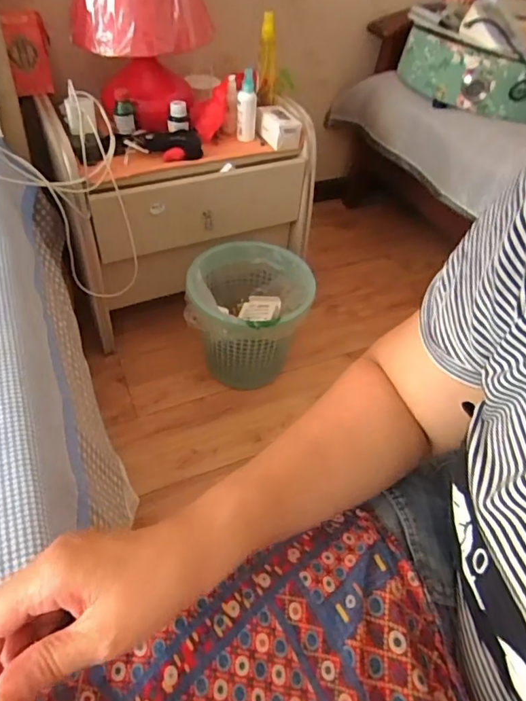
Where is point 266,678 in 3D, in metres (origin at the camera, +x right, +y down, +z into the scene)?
(0.001, 0.202, 0.325)

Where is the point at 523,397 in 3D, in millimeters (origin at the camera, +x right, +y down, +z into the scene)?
(136, 24, 266)

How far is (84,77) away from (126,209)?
407 millimetres

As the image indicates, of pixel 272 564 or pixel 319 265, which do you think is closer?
pixel 272 564

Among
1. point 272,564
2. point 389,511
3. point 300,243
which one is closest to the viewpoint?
point 272,564

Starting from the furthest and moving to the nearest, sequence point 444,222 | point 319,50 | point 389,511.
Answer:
point 444,222
point 319,50
point 389,511

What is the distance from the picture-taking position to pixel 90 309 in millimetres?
1046

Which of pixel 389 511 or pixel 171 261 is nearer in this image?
pixel 389 511

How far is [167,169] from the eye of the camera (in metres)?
0.895

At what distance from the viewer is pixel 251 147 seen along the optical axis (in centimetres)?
97.1

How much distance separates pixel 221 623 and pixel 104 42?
0.897 metres

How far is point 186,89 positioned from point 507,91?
0.679m

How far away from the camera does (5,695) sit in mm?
237

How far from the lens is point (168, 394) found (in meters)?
1.059

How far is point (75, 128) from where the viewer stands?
0.889 m

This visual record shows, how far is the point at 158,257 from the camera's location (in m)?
0.989

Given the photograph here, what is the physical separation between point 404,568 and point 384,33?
1.249 metres

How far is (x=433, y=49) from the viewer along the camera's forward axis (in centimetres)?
105.4

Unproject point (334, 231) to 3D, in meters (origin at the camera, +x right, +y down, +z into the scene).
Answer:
(0.218, -0.368, 1.501)

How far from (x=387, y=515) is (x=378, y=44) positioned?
1.342m

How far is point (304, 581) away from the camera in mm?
359

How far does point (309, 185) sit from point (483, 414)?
851 millimetres

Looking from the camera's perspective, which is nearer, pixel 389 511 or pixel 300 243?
pixel 389 511
